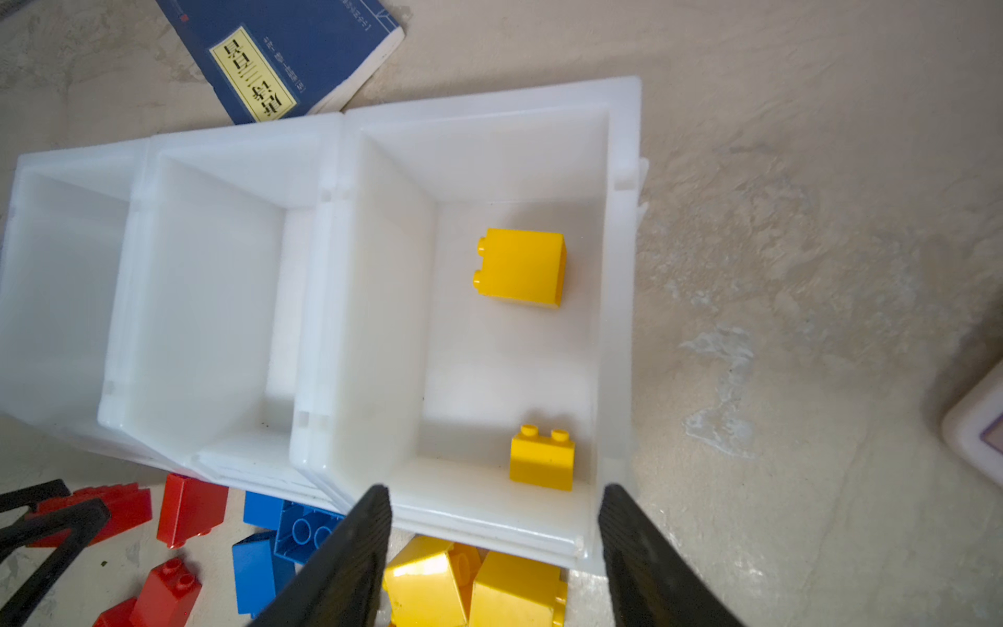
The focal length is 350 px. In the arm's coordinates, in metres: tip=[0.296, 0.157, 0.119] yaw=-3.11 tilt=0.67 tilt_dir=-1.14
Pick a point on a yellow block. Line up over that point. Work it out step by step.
Yellow block: pixel (520, 273)
Spot straight below the gripper: (543, 441)
Offset right in the picture ≈ -0.007 m
Offset up in the picture ≈ 0.077 m
Picture right, in the arm's axes = (cos(yaw), sin(yaw)) = (cos(-3.11), sin(-3.11)) = (-1.000, -0.032)
Picture up, in the arm's axes = (-sin(yaw), cos(yaw)) = (0.032, -1.000)
Move = offset right × picture right + offset up × picture up = -0.007 × (-1.000, -0.032) + 0.077 × (0.032, -1.000) = (0.009, -0.077) m
Goal = tip + move = (0.296, 0.157) + (0.009, -0.077) = (0.305, 0.080) m
Length of the move = √(0.009² + (-0.077)²) = 0.078 m
Lined up before the move (within 0.02 m)? 0.078 ≥ 0.02, so no
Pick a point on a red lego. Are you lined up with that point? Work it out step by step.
Red lego: pixel (193, 510)
Spot straight below the gripper: (543, 441)
Offset right in the picture ≈ -0.235 m
Offset up in the picture ≈ -0.054 m
Picture right, in the arm's axes = (cos(yaw), sin(yaw)) = (cos(-3.11), sin(-3.11)) = (-1.000, -0.032)
Picture up, in the arm's axes = (-sin(yaw), cos(yaw)) = (0.032, -1.000)
Move = offset right × picture right + offset up × picture up = -0.235 × (-1.000, -0.032) + (-0.054) × (0.032, -1.000) = (0.233, 0.062) m
Goal = tip + move = (0.296, 0.157) + (0.233, 0.062) = (0.529, 0.219) m
Length of the move = √(0.233² + 0.062²) = 0.241 m
Lined up (within 0.02 m)? 0.241 ≥ 0.02, so no
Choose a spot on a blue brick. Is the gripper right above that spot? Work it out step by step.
Blue brick: pixel (263, 573)
Spot straight below the gripper: (543, 441)
Offset right in the picture ≈ -0.183 m
Offset up in the picture ≈ -0.086 m
Picture right, in the arm's axes = (cos(yaw), sin(yaw)) = (cos(-3.11), sin(-3.11)) = (-1.000, -0.032)
Picture up, in the arm's axes = (-sin(yaw), cos(yaw)) = (0.032, -1.000)
Move = offset right × picture right + offset up × picture up = -0.183 × (-1.000, -0.032) + (-0.086) × (0.032, -1.000) = (0.180, 0.092) m
Goal = tip + move = (0.296, 0.157) + (0.180, 0.092) = (0.476, 0.249) m
Length of the move = √(0.180² + 0.092²) = 0.202 m
Lined up (within 0.02 m)? 0.202 ≥ 0.02, so no
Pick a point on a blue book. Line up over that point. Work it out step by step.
Blue book: pixel (283, 57)
Spot straight below the gripper: (543, 441)
Offset right in the picture ≈ -0.182 m
Offset up in the picture ≈ 0.242 m
Picture right, in the arm's axes = (cos(yaw), sin(yaw)) = (cos(-3.11), sin(-3.11)) = (-1.000, -0.032)
Picture up, in the arm's axes = (-sin(yaw), cos(yaw)) = (0.032, -1.000)
Move = offset right × picture right + offset up × picture up = -0.182 × (-1.000, -0.032) + 0.242 × (0.032, -1.000) = (0.190, -0.236) m
Goal = tip + move = (0.296, 0.157) + (0.190, -0.236) = (0.486, -0.079) m
Length of the move = √(0.190² + (-0.236)²) = 0.303 m
Lined up before the move (within 0.02 m)? 0.303 ≥ 0.02, so no
